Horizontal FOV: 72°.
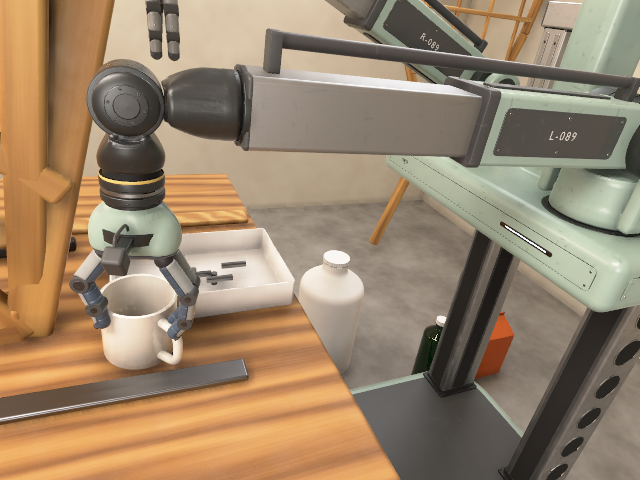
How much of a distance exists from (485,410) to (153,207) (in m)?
1.242

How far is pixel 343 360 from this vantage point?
67.21 inches

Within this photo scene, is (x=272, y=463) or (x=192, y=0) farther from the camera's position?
(x=192, y=0)

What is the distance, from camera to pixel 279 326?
0.653 m

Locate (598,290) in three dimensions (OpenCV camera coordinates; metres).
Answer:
(0.371, 0.067, 0.592)

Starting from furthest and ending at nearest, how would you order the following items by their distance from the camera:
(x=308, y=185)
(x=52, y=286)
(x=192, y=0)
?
(x=308, y=185), (x=192, y=0), (x=52, y=286)

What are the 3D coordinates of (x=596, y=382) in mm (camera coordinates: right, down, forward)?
(563, 290, 905)

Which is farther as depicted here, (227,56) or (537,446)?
(227,56)

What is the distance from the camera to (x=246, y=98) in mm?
400

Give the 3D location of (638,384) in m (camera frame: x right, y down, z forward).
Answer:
(1.368, 0.621, 1.908)

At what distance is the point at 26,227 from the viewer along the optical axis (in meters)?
0.498

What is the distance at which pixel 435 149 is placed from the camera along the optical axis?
49.6 centimetres

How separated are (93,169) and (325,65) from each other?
4.837ft

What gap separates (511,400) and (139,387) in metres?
1.619

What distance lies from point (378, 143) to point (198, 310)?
35.6 centimetres

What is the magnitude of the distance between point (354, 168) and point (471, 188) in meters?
2.366

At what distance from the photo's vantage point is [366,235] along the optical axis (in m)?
2.842

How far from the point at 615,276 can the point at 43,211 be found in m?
0.700

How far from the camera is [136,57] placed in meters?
2.300

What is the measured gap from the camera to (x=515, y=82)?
834mm

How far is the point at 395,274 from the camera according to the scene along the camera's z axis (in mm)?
2464

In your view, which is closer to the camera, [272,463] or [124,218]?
[124,218]

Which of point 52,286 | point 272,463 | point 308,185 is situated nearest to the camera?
point 272,463
